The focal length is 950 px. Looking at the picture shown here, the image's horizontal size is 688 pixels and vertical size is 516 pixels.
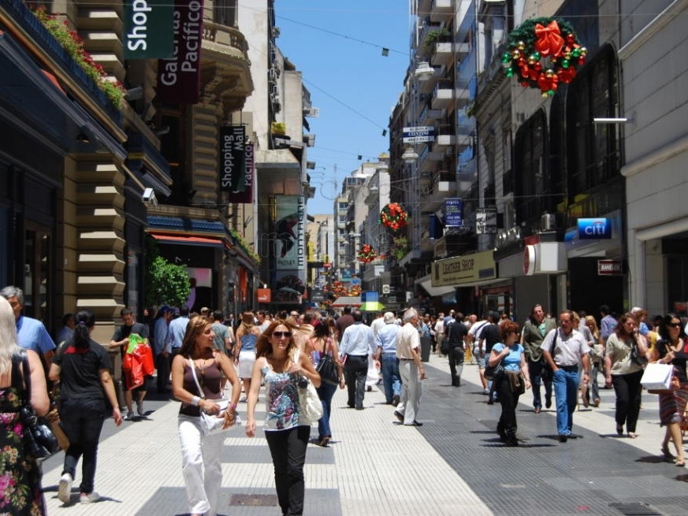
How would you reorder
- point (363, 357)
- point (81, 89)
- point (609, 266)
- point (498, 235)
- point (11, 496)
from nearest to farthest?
point (11, 496), point (81, 89), point (363, 357), point (609, 266), point (498, 235)

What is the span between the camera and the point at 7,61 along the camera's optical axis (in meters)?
9.59

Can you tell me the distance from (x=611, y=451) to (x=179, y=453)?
207 inches

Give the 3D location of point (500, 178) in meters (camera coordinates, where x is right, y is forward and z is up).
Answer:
(6.83, 41.59, 3.47)

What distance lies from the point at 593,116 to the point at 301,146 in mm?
45383

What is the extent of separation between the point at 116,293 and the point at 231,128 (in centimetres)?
1694

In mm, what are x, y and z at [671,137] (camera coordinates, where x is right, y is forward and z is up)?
(7382, 21566, 2716)

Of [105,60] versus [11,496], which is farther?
[105,60]

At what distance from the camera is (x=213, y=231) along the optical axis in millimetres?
29997

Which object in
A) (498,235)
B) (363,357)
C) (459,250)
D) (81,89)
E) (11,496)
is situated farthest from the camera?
(459,250)

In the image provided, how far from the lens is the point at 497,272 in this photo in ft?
129

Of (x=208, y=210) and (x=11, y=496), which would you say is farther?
(x=208, y=210)

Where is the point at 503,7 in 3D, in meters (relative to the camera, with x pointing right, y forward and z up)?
(7.07, 42.22, 11.08)

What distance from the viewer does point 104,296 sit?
55.5 ft

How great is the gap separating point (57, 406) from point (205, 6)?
23909 millimetres

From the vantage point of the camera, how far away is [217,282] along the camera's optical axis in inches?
1257

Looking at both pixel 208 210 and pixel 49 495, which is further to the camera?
pixel 208 210

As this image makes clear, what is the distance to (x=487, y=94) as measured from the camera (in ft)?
140

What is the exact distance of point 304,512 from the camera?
818cm

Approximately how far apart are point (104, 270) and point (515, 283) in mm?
23720

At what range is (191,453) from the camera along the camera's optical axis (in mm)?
7329

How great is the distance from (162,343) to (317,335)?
21.0 feet

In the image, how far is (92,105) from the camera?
14243 mm
